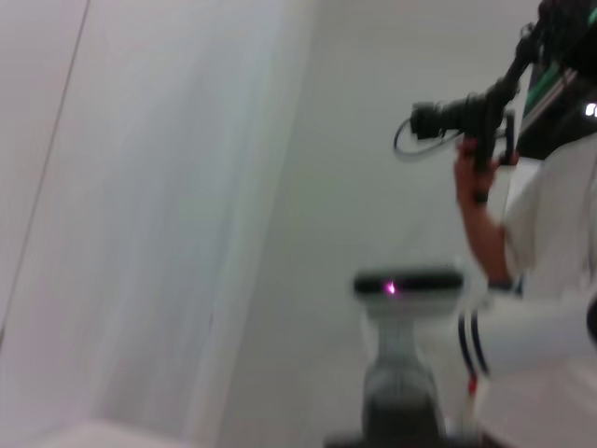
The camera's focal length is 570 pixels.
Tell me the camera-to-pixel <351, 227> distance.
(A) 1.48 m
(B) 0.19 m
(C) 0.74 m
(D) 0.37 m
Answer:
A
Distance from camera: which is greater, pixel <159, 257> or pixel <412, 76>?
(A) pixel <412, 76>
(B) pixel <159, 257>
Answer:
A
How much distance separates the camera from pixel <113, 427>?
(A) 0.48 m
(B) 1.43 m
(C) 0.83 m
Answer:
C
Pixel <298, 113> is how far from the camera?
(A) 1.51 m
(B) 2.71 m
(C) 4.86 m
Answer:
A
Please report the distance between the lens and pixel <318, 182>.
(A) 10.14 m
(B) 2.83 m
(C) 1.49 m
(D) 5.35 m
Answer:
C
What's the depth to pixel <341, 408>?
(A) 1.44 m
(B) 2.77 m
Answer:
A
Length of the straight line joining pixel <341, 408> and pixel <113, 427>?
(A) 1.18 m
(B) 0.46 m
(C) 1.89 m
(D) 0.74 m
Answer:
D
